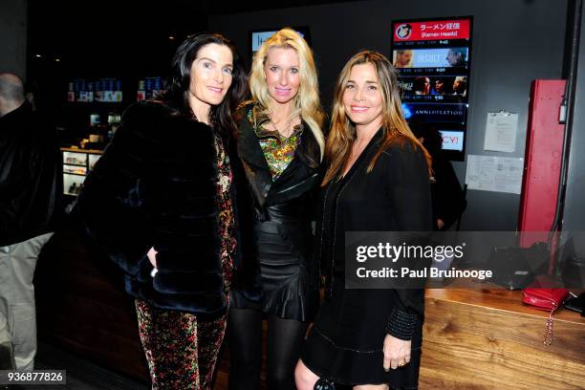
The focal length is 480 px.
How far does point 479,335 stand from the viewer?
2139 millimetres

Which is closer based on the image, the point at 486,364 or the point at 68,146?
the point at 486,364

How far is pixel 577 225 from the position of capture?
288 centimetres

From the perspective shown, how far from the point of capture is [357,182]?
5.71 ft

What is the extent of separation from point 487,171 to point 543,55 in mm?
1314

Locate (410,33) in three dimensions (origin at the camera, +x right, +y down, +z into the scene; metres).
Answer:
(1.36, -1.85, 5.50)

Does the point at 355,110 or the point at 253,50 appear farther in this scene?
the point at 253,50

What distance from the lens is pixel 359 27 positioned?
587cm

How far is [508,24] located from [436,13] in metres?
0.77

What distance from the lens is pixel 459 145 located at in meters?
5.40

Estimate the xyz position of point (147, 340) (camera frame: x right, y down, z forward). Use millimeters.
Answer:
(-523, 526, 1723)

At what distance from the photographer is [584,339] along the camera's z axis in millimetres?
1934

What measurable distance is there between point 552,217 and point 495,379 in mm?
1811

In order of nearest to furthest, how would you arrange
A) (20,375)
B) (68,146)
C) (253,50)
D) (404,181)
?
(404,181), (20,375), (253,50), (68,146)

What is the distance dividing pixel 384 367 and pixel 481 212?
415 centimetres

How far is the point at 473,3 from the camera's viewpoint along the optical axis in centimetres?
516

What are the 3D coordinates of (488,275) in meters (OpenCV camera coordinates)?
(0.96, 0.40, 2.33)

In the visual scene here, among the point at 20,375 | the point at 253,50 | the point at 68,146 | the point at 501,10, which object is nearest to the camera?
the point at 20,375

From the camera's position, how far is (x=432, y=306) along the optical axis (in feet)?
7.33

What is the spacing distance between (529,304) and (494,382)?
0.38 meters

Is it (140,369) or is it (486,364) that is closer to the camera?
(486,364)

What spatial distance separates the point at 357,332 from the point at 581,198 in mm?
1917

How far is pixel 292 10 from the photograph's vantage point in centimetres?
626
